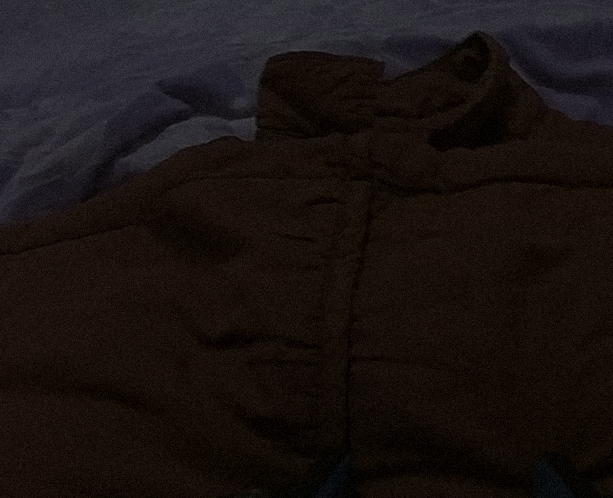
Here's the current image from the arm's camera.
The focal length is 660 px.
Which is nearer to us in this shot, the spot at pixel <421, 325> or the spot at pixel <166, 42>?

The closer one is the spot at pixel <421, 325>.

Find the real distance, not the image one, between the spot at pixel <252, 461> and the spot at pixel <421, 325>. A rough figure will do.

Best guess: 51mm.

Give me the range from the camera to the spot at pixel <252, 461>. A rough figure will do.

About 146mm from the camera.

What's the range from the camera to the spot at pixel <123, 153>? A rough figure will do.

Somewhere near 453mm.

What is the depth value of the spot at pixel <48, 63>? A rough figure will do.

It's 693mm away.

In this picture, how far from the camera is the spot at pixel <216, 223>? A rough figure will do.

It's 198mm away.

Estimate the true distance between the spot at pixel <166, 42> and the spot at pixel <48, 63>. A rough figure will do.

Roughly 148mm in a straight line.

